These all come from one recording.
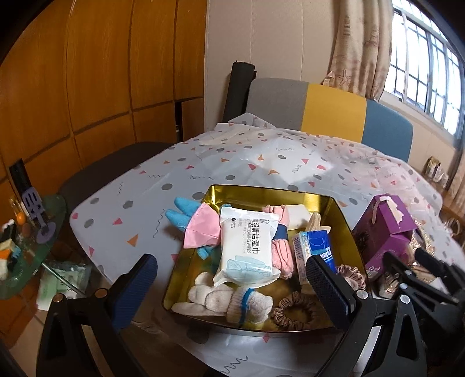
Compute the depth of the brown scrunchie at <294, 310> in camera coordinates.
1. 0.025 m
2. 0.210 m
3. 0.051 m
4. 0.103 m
2.
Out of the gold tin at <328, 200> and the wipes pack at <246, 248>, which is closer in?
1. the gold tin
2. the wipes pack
2.
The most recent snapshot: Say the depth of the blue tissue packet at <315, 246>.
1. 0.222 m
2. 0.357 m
1.
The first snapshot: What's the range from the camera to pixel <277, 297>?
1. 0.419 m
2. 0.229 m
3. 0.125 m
2.
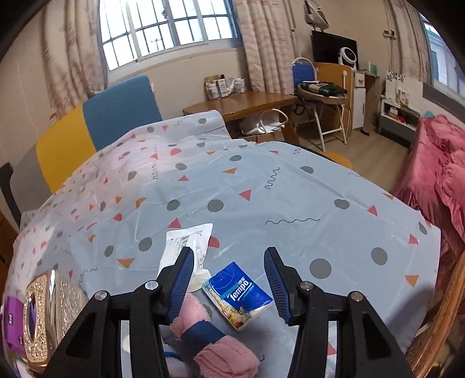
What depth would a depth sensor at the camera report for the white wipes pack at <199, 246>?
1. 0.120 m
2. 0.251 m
2.
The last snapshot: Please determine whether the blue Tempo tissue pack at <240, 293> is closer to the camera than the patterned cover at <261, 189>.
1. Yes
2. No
1.
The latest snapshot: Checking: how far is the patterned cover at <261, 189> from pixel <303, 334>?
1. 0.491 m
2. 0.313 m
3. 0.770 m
2.
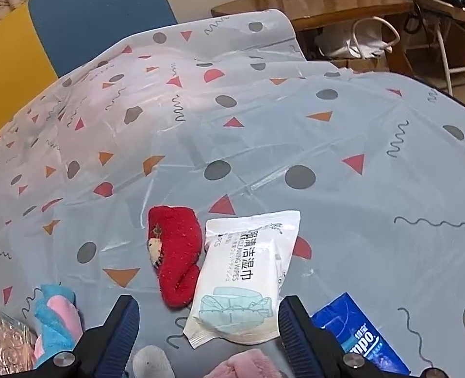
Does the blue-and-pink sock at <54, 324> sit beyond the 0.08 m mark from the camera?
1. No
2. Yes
2.
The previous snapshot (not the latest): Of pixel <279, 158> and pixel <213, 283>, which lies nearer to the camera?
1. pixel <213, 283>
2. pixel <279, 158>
1.
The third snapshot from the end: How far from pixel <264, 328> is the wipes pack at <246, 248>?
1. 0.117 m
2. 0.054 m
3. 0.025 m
1.
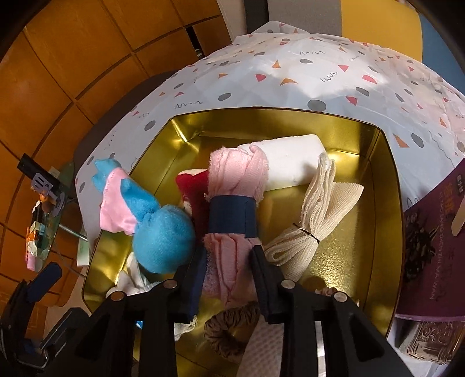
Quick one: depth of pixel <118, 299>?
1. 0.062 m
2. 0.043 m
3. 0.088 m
1.
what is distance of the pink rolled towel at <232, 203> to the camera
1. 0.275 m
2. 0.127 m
2.
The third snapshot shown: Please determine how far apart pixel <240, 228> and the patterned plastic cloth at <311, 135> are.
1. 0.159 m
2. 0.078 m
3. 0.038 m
1.
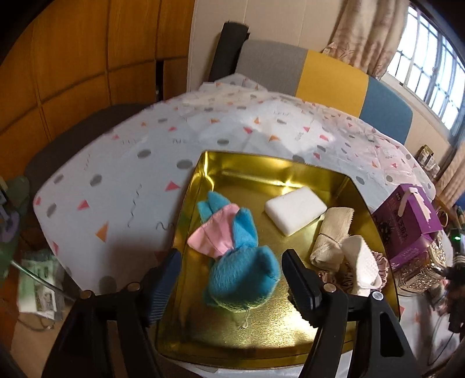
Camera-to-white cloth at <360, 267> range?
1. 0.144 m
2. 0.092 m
1.
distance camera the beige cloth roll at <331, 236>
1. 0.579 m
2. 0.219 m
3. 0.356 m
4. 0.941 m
2.
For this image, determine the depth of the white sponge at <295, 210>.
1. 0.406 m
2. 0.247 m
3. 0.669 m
2.
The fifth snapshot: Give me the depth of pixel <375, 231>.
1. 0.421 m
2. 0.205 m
2.
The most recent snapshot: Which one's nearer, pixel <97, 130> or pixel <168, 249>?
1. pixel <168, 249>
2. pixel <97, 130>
1.
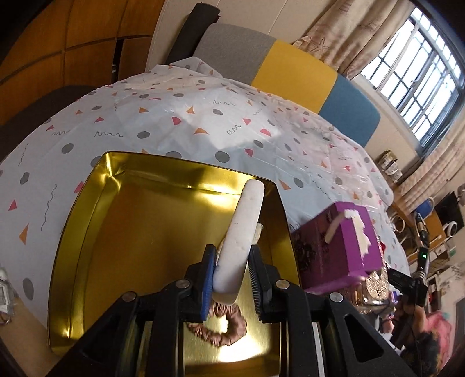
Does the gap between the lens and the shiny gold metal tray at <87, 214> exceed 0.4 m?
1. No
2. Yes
1.
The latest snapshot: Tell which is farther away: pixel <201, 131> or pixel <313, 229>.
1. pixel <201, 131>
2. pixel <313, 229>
1.
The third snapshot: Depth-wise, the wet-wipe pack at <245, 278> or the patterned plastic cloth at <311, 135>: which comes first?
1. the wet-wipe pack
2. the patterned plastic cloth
1.
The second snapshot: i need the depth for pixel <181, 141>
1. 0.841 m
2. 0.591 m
2.
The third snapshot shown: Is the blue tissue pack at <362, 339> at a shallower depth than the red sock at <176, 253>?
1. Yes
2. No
1.
